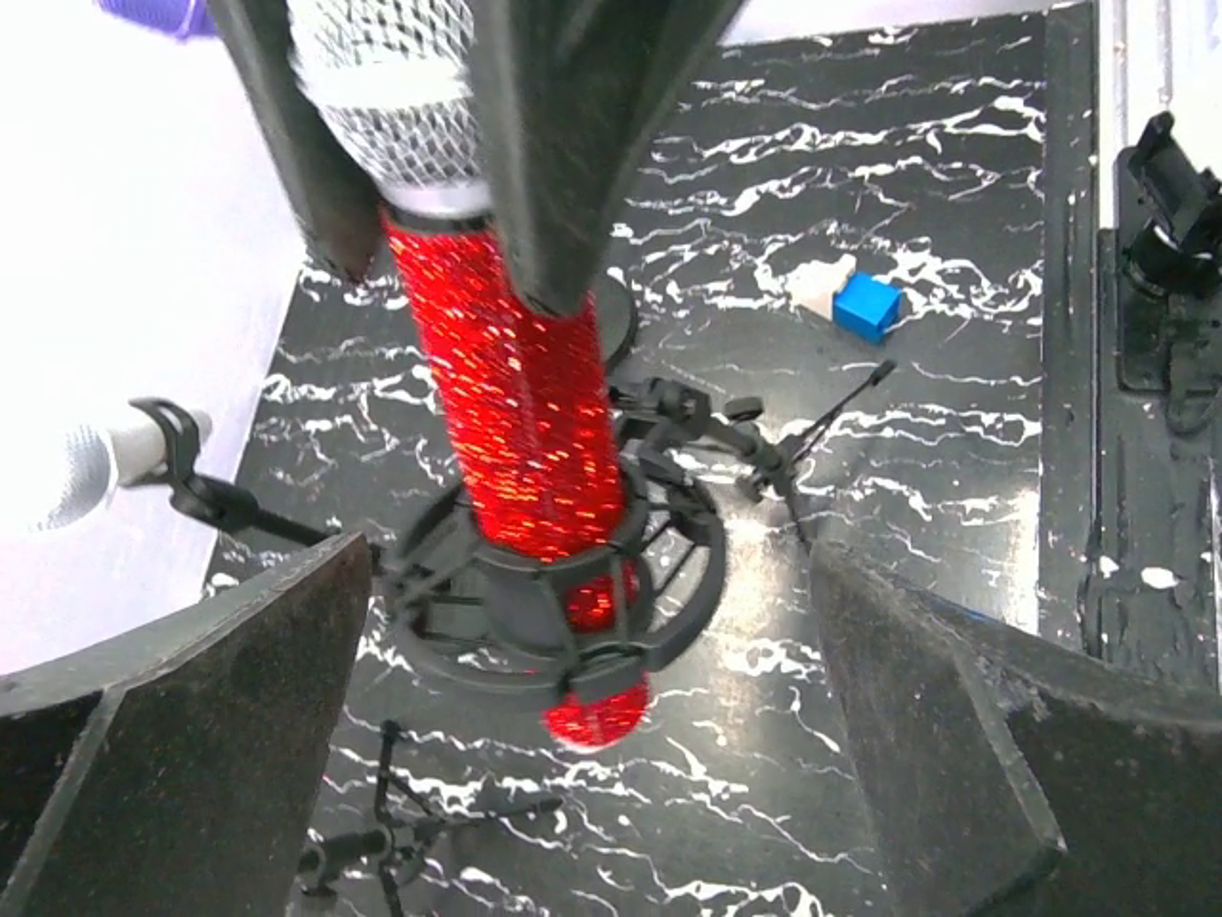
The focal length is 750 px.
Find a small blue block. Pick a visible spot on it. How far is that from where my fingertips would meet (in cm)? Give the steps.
Where the fingertips would meet: at (587, 556), depth: about 14.9 cm
Small blue block: at (867, 304), depth: about 56.3 cm
Forward = object depth - fingertip depth = 56.3 - 14.9 = 41.4 cm
Right of the fingertips: about 20.7 cm
Down from the fingertips: about -13.9 cm
Distance = sqrt(forward^2 + right^2 + down^2) = sqrt(41.4^2 + 20.7^2 + (-13.9)^2) = 48.3 cm
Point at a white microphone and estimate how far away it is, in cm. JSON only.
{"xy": [65, 463], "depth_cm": 24.5}
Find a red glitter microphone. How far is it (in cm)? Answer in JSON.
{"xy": [379, 62], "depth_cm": 11.1}
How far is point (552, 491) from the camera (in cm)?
15.8
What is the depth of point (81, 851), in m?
0.07
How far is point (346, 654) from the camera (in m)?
0.14
